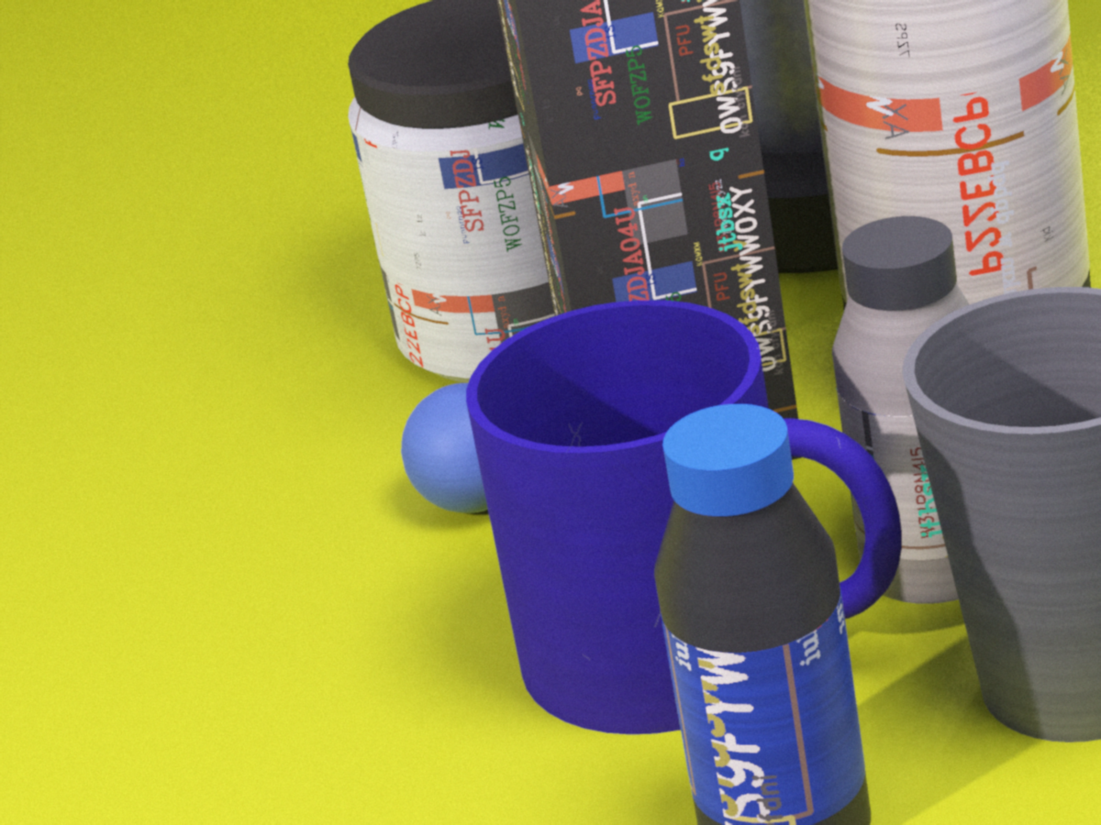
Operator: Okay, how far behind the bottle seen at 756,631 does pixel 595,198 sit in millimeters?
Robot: ~155mm
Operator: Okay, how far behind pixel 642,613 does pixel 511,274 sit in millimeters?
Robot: ~172mm
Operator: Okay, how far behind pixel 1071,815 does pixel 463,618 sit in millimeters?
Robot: ~122mm
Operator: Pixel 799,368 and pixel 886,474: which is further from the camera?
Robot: pixel 799,368
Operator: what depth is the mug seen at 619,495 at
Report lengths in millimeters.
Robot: ~809mm
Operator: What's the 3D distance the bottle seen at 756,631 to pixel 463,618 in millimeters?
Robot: ~180mm
